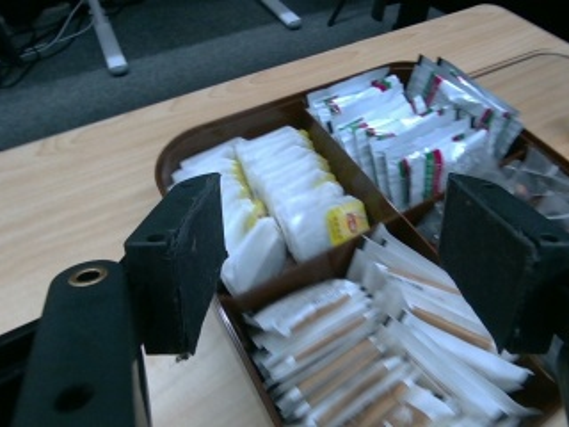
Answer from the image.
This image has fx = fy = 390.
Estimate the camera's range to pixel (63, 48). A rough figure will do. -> 172 cm
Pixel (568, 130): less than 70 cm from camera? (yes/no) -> Yes
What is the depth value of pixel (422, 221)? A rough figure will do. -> 25 cm
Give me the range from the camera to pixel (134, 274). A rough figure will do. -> 8 cm
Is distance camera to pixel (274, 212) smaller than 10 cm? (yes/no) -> No
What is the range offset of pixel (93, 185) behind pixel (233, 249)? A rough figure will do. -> 8 cm
